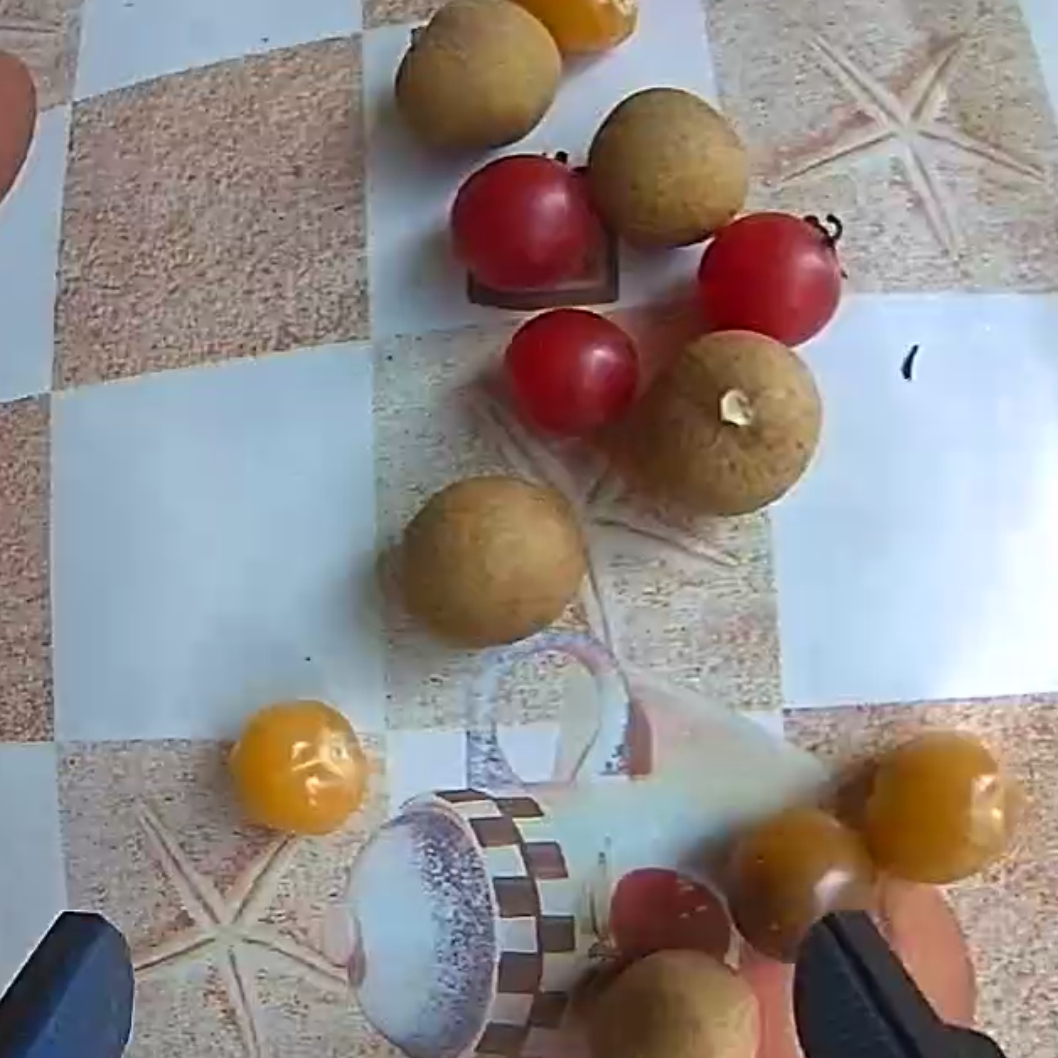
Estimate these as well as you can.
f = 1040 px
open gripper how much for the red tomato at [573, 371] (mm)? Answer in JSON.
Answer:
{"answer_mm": 19}
